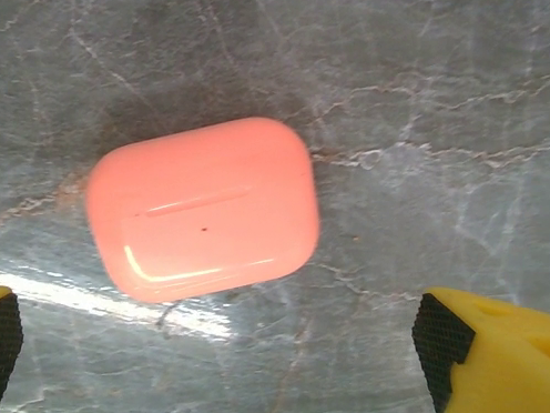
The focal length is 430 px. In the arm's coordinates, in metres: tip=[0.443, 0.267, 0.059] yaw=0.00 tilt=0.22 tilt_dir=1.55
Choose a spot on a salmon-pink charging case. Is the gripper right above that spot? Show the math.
Salmon-pink charging case: at (207, 209)
Spot straight below the gripper: (217, 265)
Gap right in the picture ≈ -0.002 m
Gap up in the picture ≈ 0.016 m
Picture right, in the arm's axes = (cos(yaw), sin(yaw)) = (cos(0.00), sin(0.00)) = (1.000, 0.000)
Picture up, in the arm's axes = (-sin(yaw), cos(yaw)) = (0.000, 1.000)
Move = gap right × picture right + gap up × picture up = -0.002 × (1.000, 0.000) + 0.016 × (0.000, 1.000) = (-0.002, 0.016) m
Goal = tip + move = (0.443, 0.267) + (-0.002, 0.016) = (0.441, 0.283) m
Length of the move = √((-0.002)² + 0.016²) = 0.016 m
Lined up (within 0.02 m)? 0.016 < 0.02, so yes
